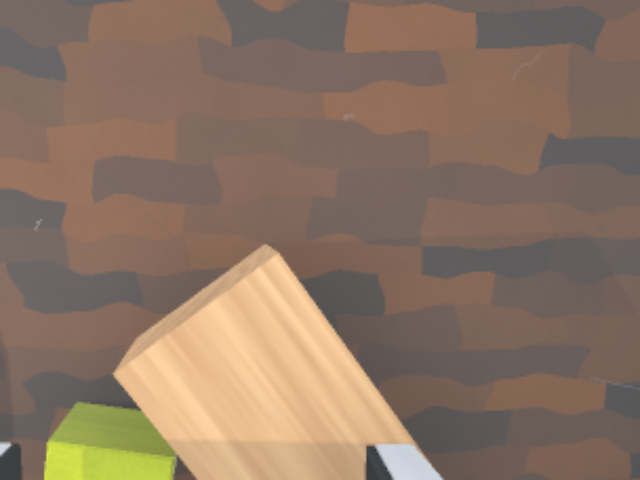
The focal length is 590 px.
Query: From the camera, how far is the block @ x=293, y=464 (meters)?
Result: ~0.133 m
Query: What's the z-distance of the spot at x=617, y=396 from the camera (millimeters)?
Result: ~188 mm
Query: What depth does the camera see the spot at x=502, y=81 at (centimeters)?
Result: ~17.7 cm
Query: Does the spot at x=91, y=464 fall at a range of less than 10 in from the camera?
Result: Yes
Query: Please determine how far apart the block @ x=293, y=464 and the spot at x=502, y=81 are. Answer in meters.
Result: ~0.119 m
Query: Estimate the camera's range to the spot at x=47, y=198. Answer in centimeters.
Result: ~15.7 cm
